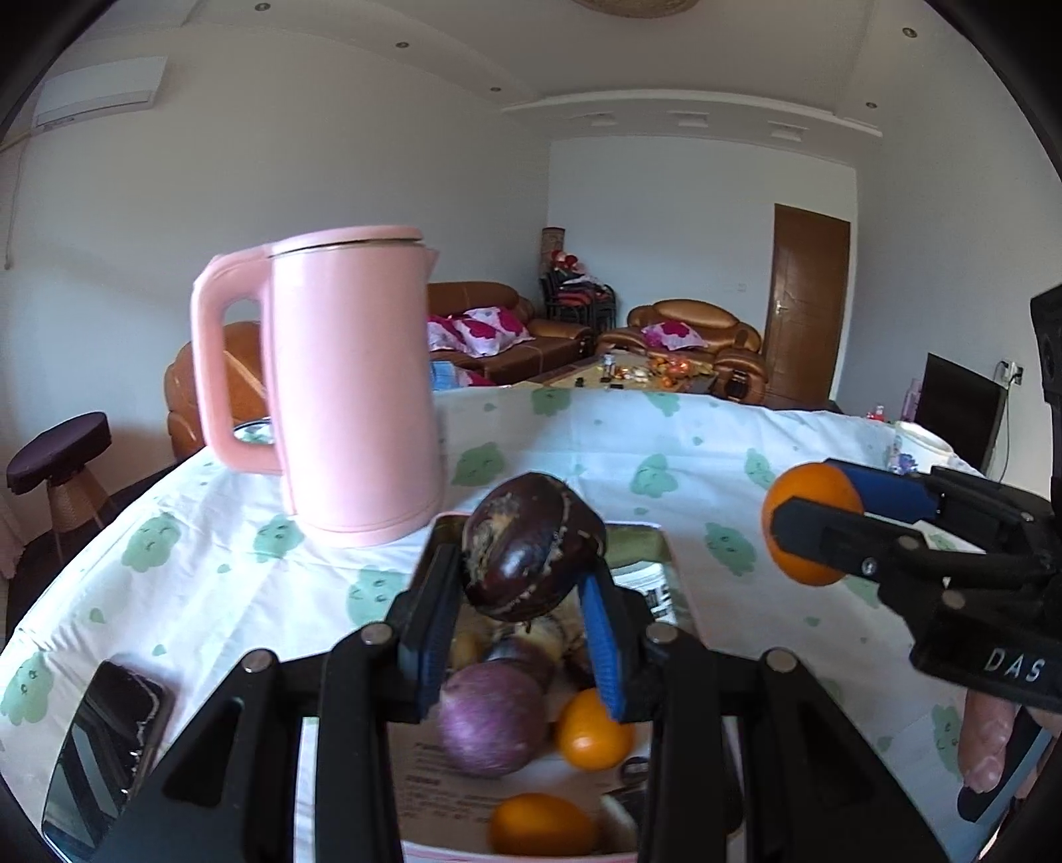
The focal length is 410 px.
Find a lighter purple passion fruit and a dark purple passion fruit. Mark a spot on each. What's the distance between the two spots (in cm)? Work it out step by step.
Lighter purple passion fruit: at (492, 721), depth ≈ 12.8 cm
Dark purple passion fruit: at (531, 548), depth ≈ 9.7 cm
Offset across the image ≈ 7.8 cm
Depth offset = 12.8 - 9.7 = 3.1 cm
Straight-line distance = sqrt(offset across the image^2 + depth offset^2) = sqrt(7.8^2 + 3.1^2) = 8.4 cm
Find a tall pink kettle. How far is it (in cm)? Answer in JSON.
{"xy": [352, 386], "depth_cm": 25.1}
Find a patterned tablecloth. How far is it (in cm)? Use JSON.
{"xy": [664, 478], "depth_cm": 39.7}
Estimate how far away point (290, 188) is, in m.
1.785
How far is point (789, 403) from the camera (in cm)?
349.5
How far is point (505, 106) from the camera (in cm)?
296.7
